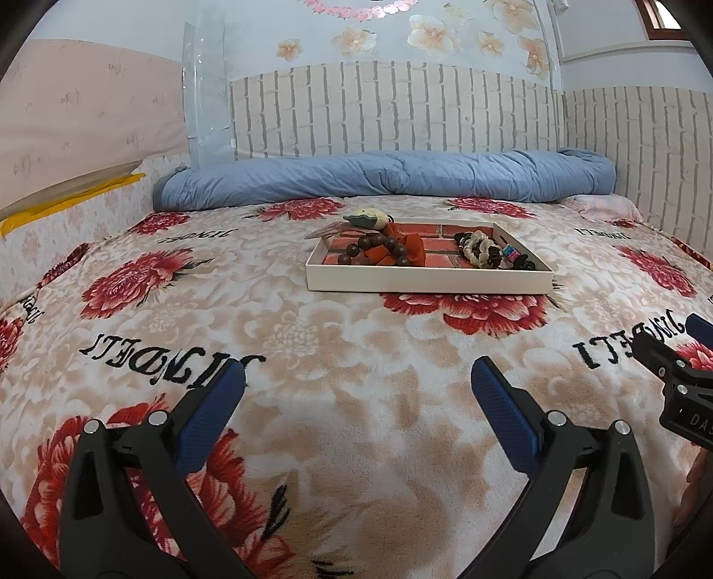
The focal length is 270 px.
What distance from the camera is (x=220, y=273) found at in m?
0.40

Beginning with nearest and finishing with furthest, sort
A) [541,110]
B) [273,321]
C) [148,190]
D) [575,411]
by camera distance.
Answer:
[575,411], [273,321], [148,190], [541,110]

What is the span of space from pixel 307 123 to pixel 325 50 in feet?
1.35

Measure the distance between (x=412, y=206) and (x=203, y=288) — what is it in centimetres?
59.6

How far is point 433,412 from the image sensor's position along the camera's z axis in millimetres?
182

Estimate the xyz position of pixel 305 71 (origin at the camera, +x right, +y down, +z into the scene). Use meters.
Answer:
(-0.251, -1.029, 1.030)

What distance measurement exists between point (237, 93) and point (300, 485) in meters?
1.55

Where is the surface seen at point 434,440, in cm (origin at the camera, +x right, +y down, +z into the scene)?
(5.3, 10.6, 15.9)

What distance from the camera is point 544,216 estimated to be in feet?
2.27

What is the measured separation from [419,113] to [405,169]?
0.52 metres

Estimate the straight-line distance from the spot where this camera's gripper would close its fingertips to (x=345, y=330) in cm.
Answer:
14.7

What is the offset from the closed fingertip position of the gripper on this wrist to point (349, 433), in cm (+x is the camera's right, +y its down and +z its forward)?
(-0.5, 6.8, 3.9)

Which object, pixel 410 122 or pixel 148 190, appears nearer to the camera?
pixel 148 190

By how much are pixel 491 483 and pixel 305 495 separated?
113 mm

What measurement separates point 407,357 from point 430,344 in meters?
0.03

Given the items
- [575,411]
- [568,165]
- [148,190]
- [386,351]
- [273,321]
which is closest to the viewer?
[575,411]

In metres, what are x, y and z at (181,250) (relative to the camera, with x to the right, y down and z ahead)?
(-0.380, -0.073, 0.507)

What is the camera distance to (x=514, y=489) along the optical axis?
11.1cm

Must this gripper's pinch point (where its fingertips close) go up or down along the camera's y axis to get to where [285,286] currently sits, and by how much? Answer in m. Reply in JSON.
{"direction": "up", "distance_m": 0.032}

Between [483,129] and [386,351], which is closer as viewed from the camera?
[386,351]

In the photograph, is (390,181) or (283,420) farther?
(390,181)

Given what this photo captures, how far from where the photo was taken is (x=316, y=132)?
118.4cm

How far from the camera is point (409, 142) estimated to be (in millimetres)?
1202

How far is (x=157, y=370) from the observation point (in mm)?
211

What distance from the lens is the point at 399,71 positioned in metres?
1.03

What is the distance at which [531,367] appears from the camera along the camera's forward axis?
0.685 feet

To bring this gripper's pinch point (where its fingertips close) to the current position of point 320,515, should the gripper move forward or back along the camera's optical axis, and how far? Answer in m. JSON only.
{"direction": "back", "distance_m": 0.018}
